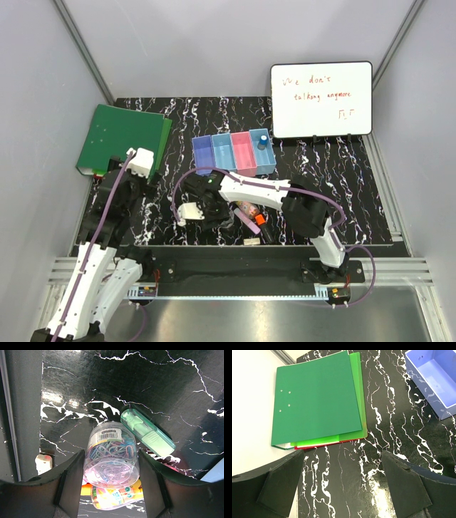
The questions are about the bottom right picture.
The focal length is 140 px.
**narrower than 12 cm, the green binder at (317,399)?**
no

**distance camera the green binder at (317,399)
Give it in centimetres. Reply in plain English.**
The camera is separated from the green binder at (317,399) by 44.3 cm.

